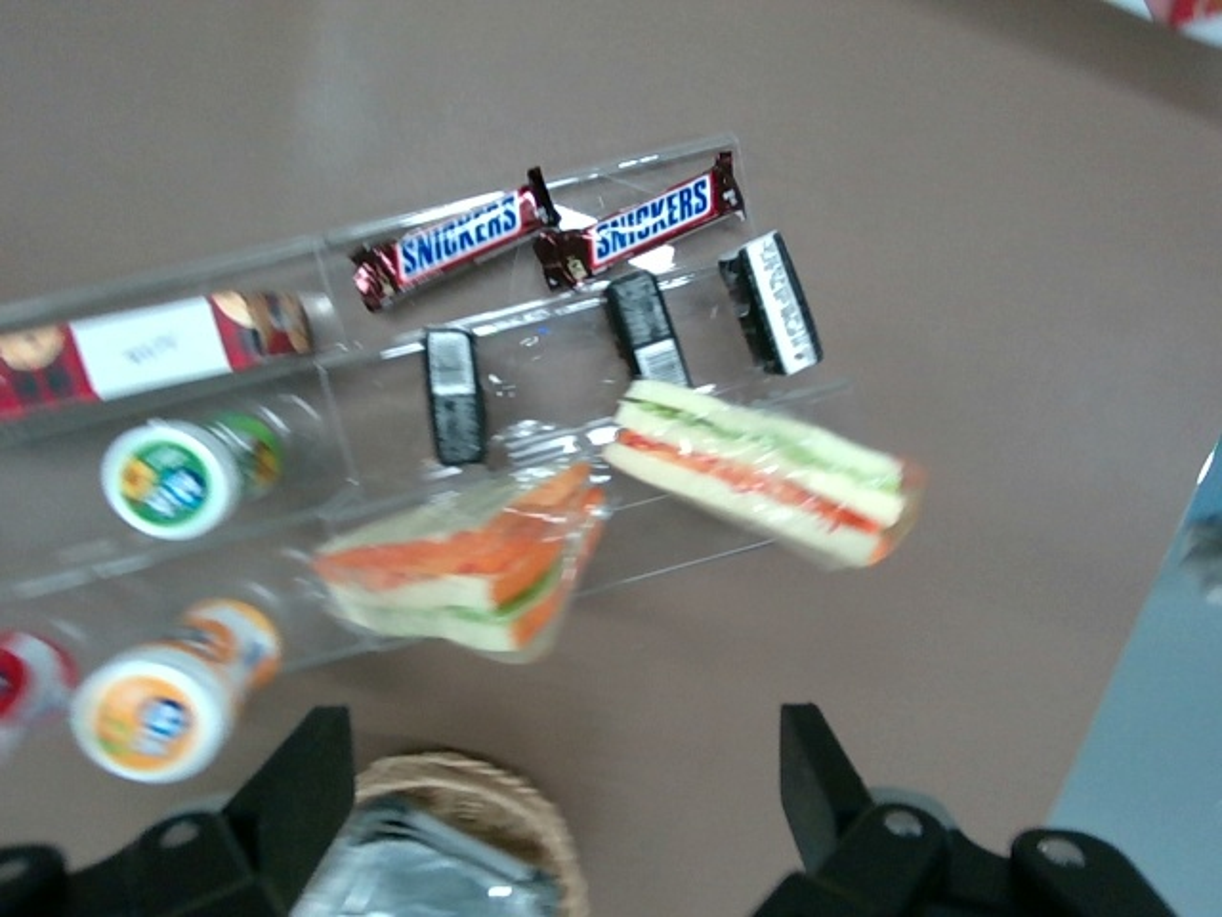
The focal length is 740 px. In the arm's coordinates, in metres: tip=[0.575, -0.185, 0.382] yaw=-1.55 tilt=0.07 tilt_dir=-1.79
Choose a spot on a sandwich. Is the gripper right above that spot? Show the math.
Sandwich: pixel (833, 497)
Where the gripper would land: (573, 512)
Error right in the image ≈ 0.106 m
Error up in the image ≈ 0.015 m
Image right, in the arm's axes = (cos(yaw), sin(yaw)) = (cos(-1.55), sin(-1.55)) = (0.021, -1.000)
Image up, in the arm's axes = (-sin(yaw), cos(yaw)) = (1.000, 0.021)
Move = error right × image right + error up × image up = 0.106 × (0.021, -1.000) + 0.015 × (1.000, 0.021) = (0.017, -0.106) m
Goal = tip + move = (0.575, -0.185) + (0.017, -0.106) = (0.592, -0.291) m
Distance to move = √(0.017² + (-0.106)²) = 0.107 m
Lined up (within 0.02 m)? 0.107 ≥ 0.02, so no
